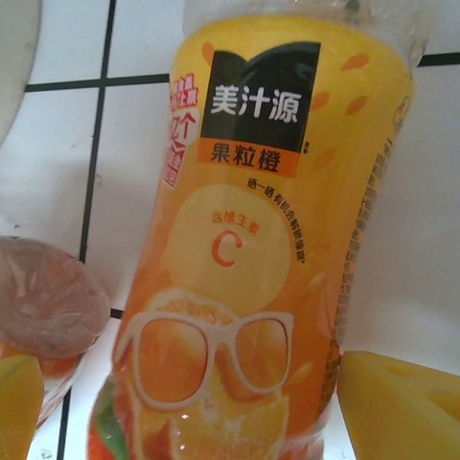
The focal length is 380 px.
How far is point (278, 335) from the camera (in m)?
0.07
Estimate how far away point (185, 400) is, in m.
0.07
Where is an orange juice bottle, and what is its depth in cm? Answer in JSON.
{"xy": [258, 248], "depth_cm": 7.6}
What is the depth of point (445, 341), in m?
0.11
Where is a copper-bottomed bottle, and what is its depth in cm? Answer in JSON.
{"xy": [19, 298], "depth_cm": 11.5}
